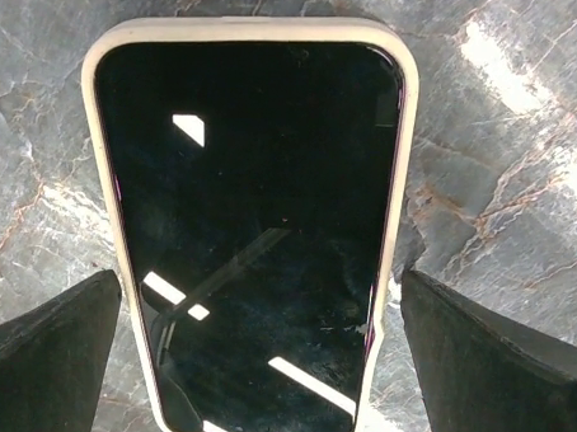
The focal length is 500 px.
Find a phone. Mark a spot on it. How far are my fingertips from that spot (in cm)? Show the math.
Where the fingertips would meet: pixel (259, 280), depth ≈ 14.9 cm
Phone: pixel (252, 136), depth ≈ 11.8 cm
Ahead = object depth - fingertip depth = 11.8 - 14.9 = -3.1 cm
Right of the fingertips ≈ -0.1 cm
Down from the fingertips ≈ -3.8 cm
Total distance = √(ahead² + right² + down²) = √((-3.1)² + (-0.1)² + (-3.8)²) = 4.9 cm
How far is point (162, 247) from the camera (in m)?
0.137
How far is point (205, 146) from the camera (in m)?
0.120
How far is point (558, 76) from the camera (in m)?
0.115
